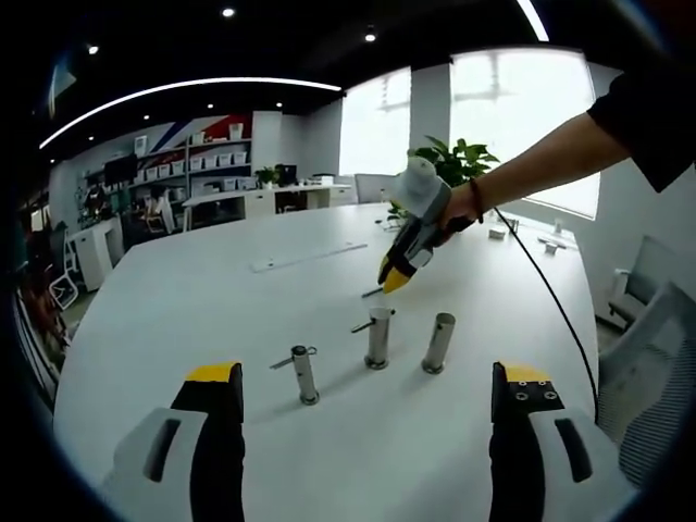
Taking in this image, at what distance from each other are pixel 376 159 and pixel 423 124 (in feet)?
3.735

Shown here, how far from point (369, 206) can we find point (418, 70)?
2.621m

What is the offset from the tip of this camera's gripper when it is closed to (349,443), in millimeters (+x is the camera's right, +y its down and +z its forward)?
(-14, 83, 26)

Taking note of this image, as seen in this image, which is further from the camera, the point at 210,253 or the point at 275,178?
the point at 275,178

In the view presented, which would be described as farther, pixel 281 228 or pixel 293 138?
pixel 293 138

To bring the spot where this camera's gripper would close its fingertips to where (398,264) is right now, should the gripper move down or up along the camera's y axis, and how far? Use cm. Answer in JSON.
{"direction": "up", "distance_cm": 5.8}

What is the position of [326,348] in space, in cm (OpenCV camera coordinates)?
(-4.1, 9.5, 24.8)

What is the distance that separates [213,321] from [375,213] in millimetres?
911

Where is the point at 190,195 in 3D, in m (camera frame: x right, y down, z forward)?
(-3.708, -1.504, 3.792)

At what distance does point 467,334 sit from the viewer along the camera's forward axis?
27.2 centimetres

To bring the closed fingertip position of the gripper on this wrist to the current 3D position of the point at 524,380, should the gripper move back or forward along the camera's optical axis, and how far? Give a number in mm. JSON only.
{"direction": "back", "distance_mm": 43}

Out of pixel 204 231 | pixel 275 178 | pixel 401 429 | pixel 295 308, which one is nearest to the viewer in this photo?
pixel 401 429

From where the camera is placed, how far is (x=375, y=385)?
0.661ft

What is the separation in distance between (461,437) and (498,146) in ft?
8.620

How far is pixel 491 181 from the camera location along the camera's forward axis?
0.261 meters

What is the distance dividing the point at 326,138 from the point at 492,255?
4.812 metres

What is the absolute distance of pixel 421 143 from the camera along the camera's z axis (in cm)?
259.4

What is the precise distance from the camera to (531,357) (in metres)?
0.217

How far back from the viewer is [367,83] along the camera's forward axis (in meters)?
3.183

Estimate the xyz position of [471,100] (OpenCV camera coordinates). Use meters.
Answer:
(1.261, -1.899, 1.938)

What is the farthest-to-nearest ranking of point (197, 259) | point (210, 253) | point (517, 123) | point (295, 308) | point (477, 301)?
point (517, 123), point (210, 253), point (197, 259), point (477, 301), point (295, 308)

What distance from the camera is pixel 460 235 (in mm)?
771

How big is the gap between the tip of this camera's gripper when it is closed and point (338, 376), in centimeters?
11.2

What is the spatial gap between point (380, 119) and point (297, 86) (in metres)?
2.292

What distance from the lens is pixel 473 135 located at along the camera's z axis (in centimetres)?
208.0

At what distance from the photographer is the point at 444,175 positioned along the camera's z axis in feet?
2.467
